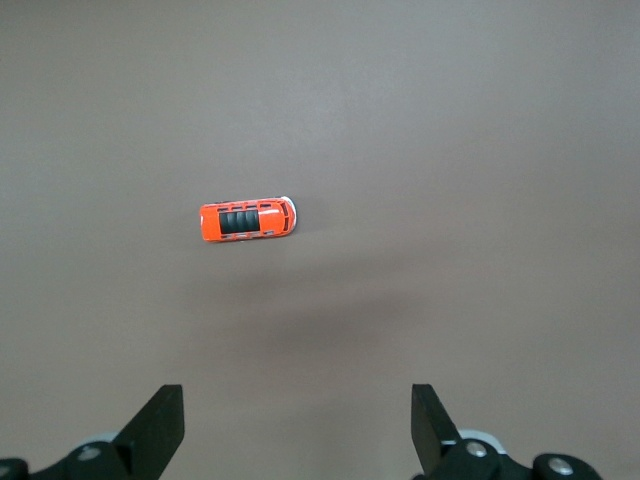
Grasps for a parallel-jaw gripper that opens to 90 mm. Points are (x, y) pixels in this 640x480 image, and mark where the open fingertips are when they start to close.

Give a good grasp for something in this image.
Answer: [[247, 193], [252, 243]]

